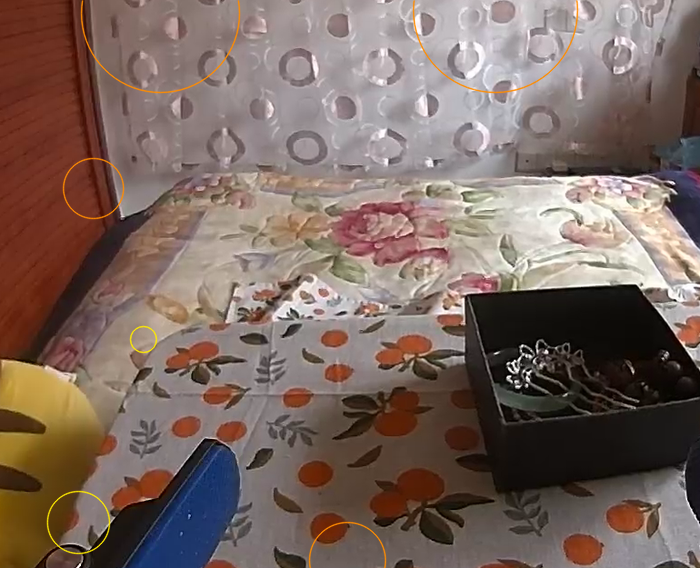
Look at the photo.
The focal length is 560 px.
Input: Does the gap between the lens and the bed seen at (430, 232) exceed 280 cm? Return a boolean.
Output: False
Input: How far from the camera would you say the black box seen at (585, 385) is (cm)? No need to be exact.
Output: 34 cm
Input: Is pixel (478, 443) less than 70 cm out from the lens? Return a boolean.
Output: True
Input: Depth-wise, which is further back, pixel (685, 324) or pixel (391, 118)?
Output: Pixel (391, 118)
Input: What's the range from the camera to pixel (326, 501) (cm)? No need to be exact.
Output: 31 cm
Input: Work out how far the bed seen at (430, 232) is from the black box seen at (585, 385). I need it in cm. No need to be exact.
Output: 90 cm
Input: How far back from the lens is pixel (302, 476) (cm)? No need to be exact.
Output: 32 cm
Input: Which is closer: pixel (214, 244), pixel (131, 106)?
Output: Pixel (214, 244)
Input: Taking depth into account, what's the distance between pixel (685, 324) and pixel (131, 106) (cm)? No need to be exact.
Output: 224 cm
